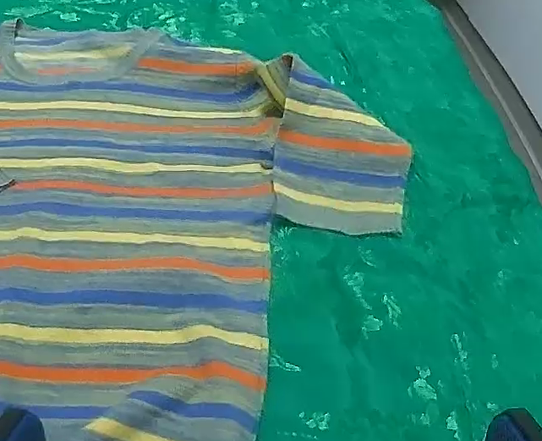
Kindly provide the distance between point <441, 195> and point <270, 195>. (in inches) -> 6.2 inches
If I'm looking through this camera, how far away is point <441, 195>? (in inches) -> 17.8 inches
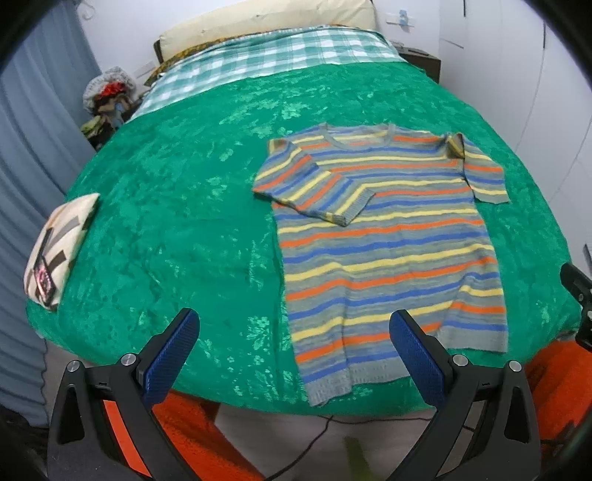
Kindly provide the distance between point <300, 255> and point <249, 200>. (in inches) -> 6.4 inches
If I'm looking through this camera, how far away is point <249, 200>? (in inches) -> 16.6 inches
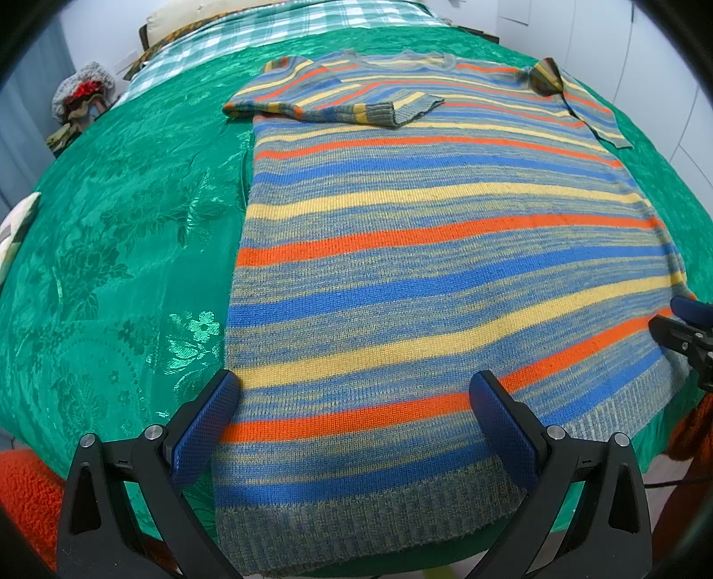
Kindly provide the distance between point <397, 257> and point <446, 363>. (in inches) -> 2.0 inches
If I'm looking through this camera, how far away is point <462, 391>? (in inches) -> 3.6 inches
